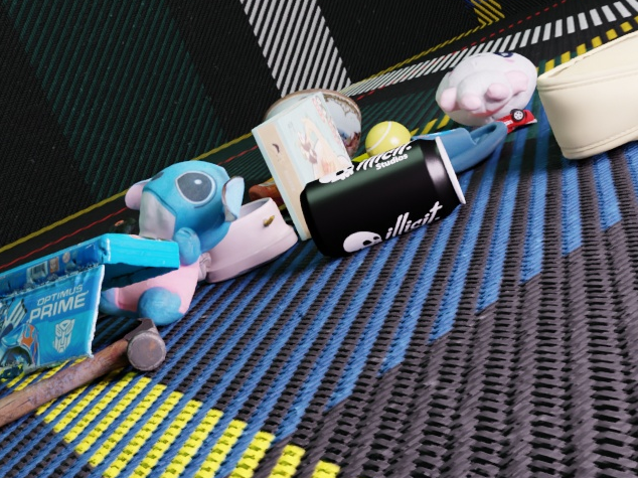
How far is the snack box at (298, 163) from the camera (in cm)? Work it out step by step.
Endpoints: (259, 123), (310, 237)
Physical size ~ 15.3 cm
Size in pixels = sqrt((310 - 259)**2 + (237 - 123)**2) = 125 px
Focal length ~ 920 px
Distance = focal length * physical size / size in pixels = 920 * 15.3 / 125 = 112.6 cm
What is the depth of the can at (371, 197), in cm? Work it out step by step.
Endpoints: (307, 227), (453, 168)
Physical size ~ 15.4 cm
Size in pixels = sqrt((453 - 307)**2 + (227 - 168)**2) = 157 px
Distance = focal length * physical size / size in pixels = 920 * 15.4 / 157 = 90.2 cm
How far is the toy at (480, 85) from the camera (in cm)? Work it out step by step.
Endpoints: (437, 88), (535, 88)
Physical size ~ 13.1 cm
Size in pixels = 535 - 437 = 98 px
Distance = focal length * physical size / size in pixels = 920 * 13.1 / 98 = 123.0 cm
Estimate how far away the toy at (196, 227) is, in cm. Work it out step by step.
Endpoints: (198, 160), (156, 325)
Physical size ~ 17.7 cm
Size in pixels = sqrt((198 - 156)**2 + (325 - 160)**2) = 170 px
Distance = focal length * physical size / size in pixels = 920 * 17.7 / 170 = 95.8 cm
